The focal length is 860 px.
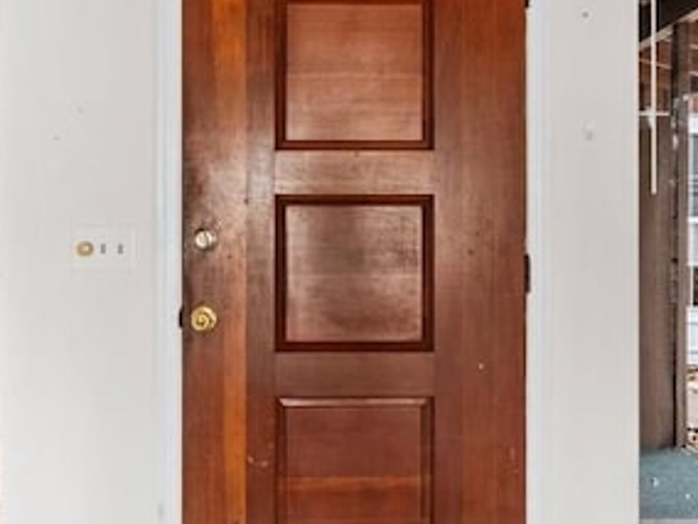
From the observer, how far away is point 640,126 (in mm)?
2457

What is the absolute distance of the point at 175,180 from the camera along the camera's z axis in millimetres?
2270

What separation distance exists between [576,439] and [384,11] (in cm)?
125

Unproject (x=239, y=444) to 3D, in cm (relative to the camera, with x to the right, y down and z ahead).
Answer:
(-29, 48, 233)

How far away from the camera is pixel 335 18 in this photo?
227 centimetres

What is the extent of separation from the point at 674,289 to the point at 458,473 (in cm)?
89

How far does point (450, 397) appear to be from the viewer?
2334 millimetres

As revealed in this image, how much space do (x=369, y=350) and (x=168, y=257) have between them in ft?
1.93

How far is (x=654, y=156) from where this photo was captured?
2.38 meters

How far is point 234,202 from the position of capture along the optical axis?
229 cm

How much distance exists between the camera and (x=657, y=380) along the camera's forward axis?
103 inches

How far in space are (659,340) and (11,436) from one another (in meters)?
1.85

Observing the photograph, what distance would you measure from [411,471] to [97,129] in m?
1.23

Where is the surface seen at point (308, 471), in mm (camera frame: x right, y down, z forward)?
(-109, 554, 2345)

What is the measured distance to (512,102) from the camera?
229 centimetres

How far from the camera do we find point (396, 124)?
230cm

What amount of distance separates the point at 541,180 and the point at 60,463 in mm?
1473

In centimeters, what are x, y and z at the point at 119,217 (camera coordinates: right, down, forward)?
(-61, -12, 227)
